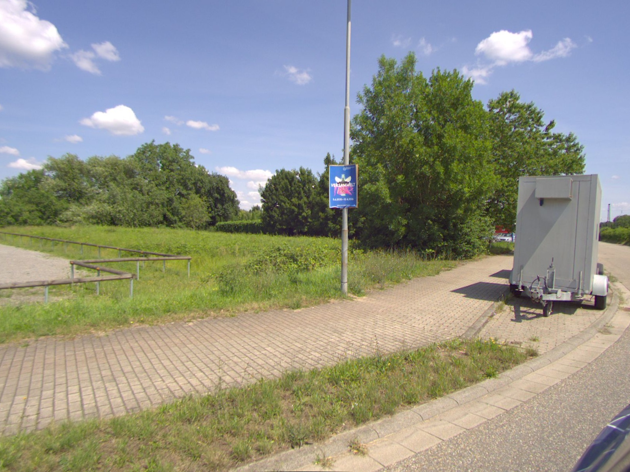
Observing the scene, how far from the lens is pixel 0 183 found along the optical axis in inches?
2408

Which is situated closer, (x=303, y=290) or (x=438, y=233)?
(x=303, y=290)

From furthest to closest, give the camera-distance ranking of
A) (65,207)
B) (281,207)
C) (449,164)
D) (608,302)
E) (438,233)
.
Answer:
(65,207), (281,207), (438,233), (449,164), (608,302)

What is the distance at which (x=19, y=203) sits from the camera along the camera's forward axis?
5786 centimetres

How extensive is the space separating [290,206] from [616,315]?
44.0 m

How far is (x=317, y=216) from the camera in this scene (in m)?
45.0

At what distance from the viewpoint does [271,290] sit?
7786 millimetres

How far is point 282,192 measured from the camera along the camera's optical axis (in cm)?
6095

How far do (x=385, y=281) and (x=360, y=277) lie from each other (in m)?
1.62

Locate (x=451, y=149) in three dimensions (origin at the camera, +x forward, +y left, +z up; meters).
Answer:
(16.38, -5.70, 3.48)

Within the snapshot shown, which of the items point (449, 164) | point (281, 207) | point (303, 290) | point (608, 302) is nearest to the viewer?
point (303, 290)

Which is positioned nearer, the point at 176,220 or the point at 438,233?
the point at 438,233

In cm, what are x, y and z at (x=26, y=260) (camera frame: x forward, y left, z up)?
(2225, 1670, -139)

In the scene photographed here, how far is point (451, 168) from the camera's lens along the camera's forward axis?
53.3ft

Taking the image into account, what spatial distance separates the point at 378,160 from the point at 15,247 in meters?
31.4

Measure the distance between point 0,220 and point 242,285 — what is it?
6460 cm

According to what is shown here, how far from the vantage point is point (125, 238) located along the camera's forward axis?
32578 mm

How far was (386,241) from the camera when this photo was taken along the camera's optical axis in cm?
1901

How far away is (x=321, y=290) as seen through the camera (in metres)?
8.07

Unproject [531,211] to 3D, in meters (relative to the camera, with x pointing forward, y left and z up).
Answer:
(8.26, -4.52, 0.50)

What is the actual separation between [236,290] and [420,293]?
4.10 m

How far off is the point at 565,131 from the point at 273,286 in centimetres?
2554

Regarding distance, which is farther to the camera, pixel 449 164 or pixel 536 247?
pixel 449 164
